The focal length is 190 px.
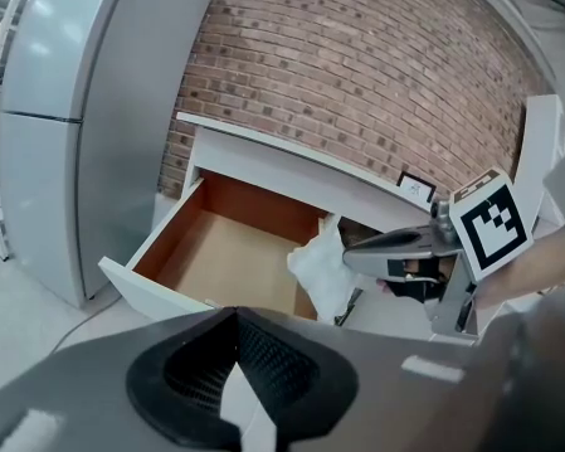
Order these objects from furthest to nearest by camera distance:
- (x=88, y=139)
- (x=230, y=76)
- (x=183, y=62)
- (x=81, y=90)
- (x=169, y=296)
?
1. (x=230, y=76)
2. (x=183, y=62)
3. (x=88, y=139)
4. (x=81, y=90)
5. (x=169, y=296)

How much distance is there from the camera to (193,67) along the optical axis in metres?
0.69

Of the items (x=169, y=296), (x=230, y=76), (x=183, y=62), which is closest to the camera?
(x=169, y=296)

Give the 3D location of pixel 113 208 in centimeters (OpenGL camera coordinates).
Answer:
(-61.8, 6.4, -52.9)

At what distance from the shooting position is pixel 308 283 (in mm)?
227

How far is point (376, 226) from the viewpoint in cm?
40.9

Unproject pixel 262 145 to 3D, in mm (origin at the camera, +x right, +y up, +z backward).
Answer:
(-34, 151, -338)

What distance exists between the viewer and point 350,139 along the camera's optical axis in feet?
2.85

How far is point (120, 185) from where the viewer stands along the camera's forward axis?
52.5 centimetres

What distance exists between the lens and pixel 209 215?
46.3 cm

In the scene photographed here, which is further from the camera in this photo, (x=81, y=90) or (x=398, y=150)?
(x=398, y=150)

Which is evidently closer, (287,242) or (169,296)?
(169,296)

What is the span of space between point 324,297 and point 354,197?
0.739 ft

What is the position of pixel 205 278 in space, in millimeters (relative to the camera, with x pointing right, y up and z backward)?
(-151, -109, -355)

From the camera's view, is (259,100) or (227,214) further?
(259,100)

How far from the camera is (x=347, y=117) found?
0.83 meters

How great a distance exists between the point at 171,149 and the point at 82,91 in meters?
0.60

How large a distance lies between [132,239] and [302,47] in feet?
4.07

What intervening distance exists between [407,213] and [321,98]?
0.69 m

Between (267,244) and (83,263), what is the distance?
636 millimetres

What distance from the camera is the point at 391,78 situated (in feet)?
2.54

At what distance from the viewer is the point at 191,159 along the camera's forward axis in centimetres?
34.5
